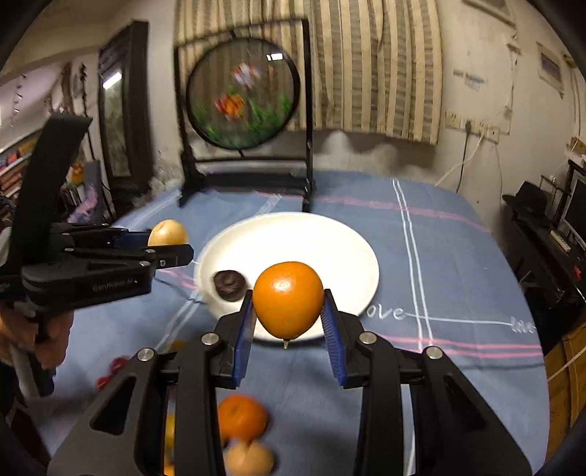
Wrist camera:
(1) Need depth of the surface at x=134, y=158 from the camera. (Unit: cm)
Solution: 123.4
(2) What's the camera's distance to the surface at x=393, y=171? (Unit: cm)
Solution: 102.2
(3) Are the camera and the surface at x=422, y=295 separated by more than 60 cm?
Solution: no
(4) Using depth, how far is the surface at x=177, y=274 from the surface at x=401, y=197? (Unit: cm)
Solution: 50.8
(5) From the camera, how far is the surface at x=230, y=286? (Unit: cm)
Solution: 27.6
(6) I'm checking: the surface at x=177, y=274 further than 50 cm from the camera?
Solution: no
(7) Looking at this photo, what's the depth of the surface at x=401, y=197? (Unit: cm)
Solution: 49.7
